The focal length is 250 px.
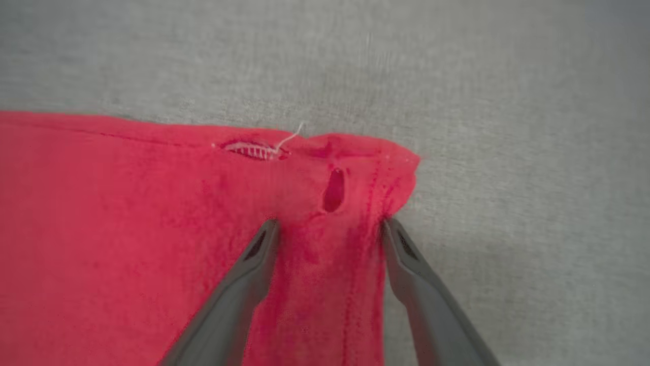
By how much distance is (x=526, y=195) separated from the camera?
144 millimetres

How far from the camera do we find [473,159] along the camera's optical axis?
147 millimetres

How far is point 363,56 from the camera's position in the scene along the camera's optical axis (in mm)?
160

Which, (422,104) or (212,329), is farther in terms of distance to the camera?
(422,104)

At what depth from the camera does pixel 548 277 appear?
132 mm

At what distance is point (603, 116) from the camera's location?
166 millimetres

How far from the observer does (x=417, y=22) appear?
16.9 centimetres

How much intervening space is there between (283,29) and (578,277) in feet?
0.748

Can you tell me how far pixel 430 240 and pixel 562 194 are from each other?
3.63 inches

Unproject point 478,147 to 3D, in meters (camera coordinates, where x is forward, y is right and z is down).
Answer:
(0.149, 0.092, -0.021)

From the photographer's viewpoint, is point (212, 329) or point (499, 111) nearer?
point (212, 329)

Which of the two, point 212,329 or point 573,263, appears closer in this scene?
point 212,329

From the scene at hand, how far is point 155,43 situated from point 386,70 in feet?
0.474

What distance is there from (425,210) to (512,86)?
0.109m

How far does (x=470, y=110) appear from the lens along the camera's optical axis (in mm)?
156

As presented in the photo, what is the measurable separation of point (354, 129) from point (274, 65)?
0.207 feet

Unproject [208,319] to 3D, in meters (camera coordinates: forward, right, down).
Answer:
(0.063, -0.029, 0.035)

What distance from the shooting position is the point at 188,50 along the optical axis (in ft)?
0.494

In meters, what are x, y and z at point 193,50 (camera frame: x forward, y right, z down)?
(0.151, -0.080, -0.081)

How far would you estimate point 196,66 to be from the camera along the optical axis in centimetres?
14.7

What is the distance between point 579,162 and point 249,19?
233 millimetres
